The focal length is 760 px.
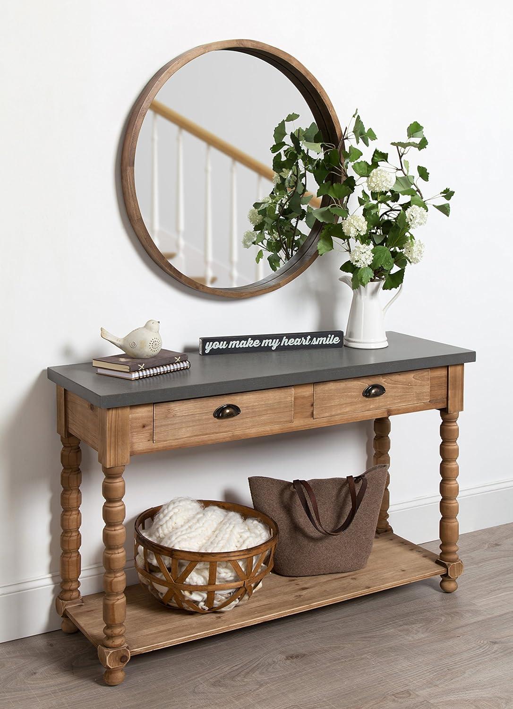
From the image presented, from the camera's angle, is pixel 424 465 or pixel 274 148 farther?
pixel 424 465

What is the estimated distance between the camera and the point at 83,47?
2.15 meters

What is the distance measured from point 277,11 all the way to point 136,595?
74.6 inches

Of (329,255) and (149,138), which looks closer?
(149,138)

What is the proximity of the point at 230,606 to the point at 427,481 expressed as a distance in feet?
3.78

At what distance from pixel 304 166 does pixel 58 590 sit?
1.55m

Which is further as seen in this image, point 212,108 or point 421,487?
point 421,487

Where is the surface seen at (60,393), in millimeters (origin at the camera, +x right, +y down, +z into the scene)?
(-562, 110, 2174)

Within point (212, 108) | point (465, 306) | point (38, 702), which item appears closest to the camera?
point (38, 702)

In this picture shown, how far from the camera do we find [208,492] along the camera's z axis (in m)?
2.54

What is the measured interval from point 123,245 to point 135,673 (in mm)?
1215

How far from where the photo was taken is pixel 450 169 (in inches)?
113

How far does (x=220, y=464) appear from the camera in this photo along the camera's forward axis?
2545 millimetres

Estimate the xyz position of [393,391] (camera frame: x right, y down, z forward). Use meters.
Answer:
(0.42, 0.11, 2.32)

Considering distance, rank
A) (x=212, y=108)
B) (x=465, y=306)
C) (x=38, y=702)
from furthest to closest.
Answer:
1. (x=465, y=306)
2. (x=212, y=108)
3. (x=38, y=702)

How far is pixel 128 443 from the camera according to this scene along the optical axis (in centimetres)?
190

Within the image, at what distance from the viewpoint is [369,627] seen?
7.63 ft

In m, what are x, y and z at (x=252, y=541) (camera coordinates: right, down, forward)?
(-0.01, 0.55, 2.21)

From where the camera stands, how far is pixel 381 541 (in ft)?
9.01

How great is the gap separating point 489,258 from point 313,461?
1109 mm

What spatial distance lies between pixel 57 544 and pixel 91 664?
1.24 ft

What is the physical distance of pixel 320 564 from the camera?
8.01ft

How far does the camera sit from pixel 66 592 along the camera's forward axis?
2275 mm
